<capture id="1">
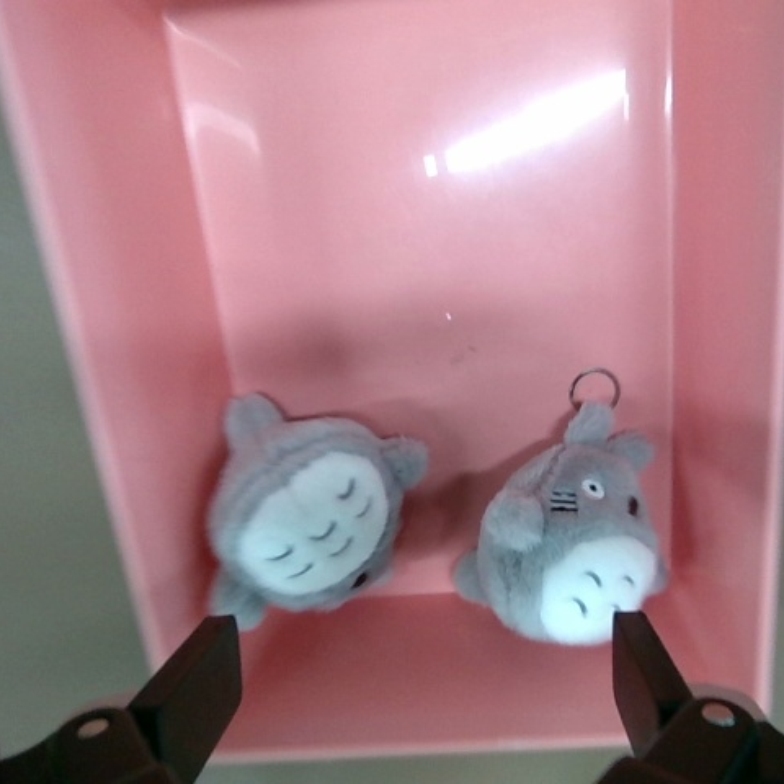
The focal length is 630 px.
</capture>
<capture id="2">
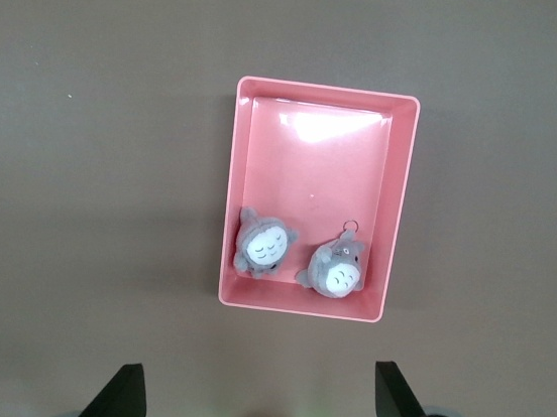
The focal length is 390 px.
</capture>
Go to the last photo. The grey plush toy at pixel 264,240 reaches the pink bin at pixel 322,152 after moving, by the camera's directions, 8.9 cm right, 13.8 cm up and 3.3 cm forward.
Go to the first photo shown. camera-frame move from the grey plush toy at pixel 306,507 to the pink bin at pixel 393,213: 3.3 cm right, 12.9 cm up and 2.5 cm forward
